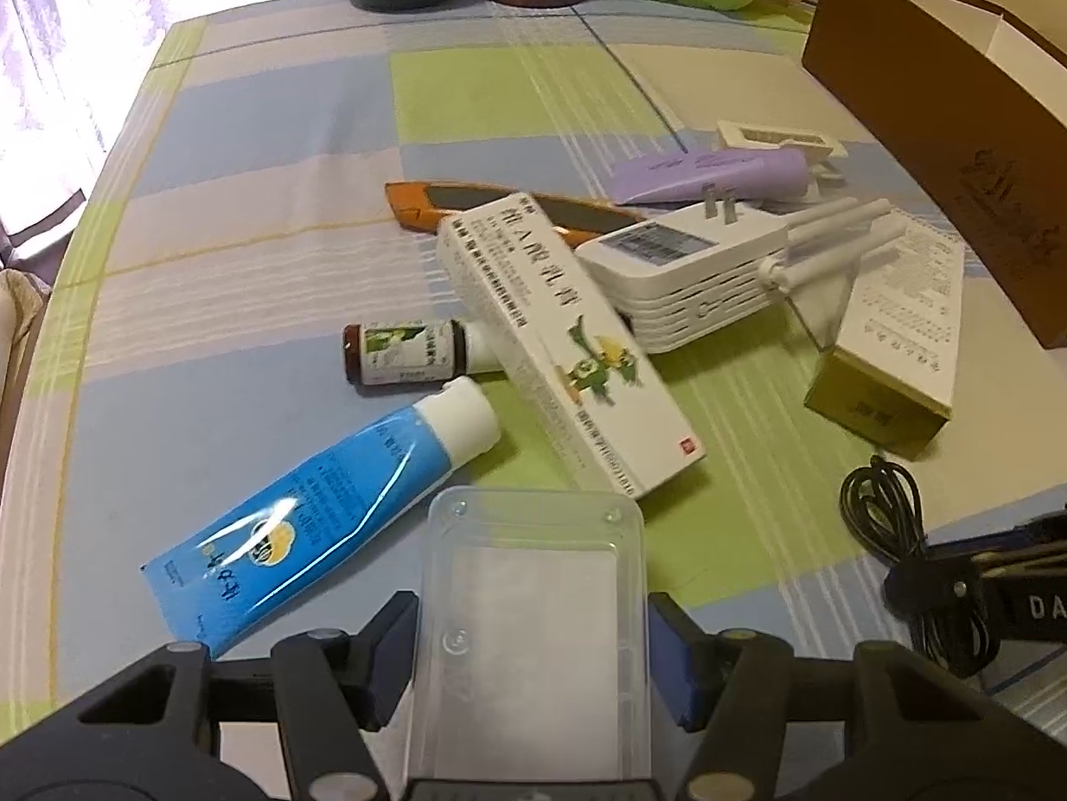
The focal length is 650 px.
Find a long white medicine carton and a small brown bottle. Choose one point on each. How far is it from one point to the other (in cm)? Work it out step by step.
Long white medicine carton: pixel (560, 341), depth ≈ 22.5 cm
Small brown bottle: pixel (400, 354), depth ≈ 24.1 cm
Offset in the image plane ≈ 6.0 cm
Depth offset = 24.1 − 22.5 = 1.6 cm
Total distance = √(offset in the image plane² + depth offset²) = √(6.0² + 1.6²) = 6.2 cm
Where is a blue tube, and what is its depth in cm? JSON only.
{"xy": [327, 522], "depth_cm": 21.1}
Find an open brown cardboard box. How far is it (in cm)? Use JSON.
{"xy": [1010, 159], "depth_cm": 28.8}
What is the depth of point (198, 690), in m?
0.076
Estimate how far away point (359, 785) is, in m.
0.062
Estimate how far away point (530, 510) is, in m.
0.156
